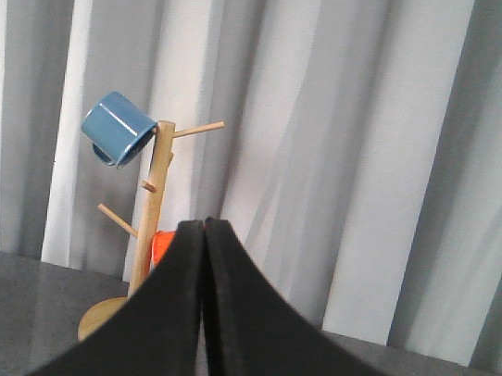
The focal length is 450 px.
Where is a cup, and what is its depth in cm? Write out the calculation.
Position in the image: (118, 128)
Endpoints: (90, 110), (140, 150)
Size in the image = √((140 − 90)² + (150 − 110)²) = 64 px
Physical size ≈ 7.8 cm
Depth = focal length × physical size / size in the image = 450 × 7.8 / 64 = 54.8 cm
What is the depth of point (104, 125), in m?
0.535
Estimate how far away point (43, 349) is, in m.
0.552
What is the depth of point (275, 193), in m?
0.643
